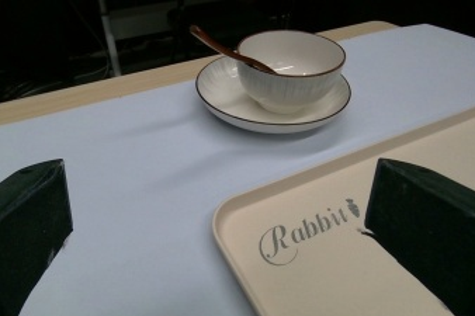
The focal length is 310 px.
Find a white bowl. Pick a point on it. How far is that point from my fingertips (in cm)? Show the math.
Where the fingertips would meet: pixel (222, 188), depth ~ 11.4 cm
White bowl: pixel (301, 54), depth ~ 36.9 cm
Ahead = object depth - fingertip depth = 36.9 - 11.4 = 25.5 cm
Right of the fingertips ~ 11.7 cm
Down from the fingertips ~ -14.7 cm
Distance = sqrt(ahead**2 + right**2 + down**2) = sqrt(25.5**2 + 11.7**2 + (-14.7)**2) = 31.7 cm
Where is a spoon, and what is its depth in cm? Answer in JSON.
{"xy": [248, 59], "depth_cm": 30.2}
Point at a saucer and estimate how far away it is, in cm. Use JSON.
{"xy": [228, 101], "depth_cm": 38.2}
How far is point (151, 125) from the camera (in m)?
0.36
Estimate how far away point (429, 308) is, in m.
0.20
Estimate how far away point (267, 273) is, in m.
0.22
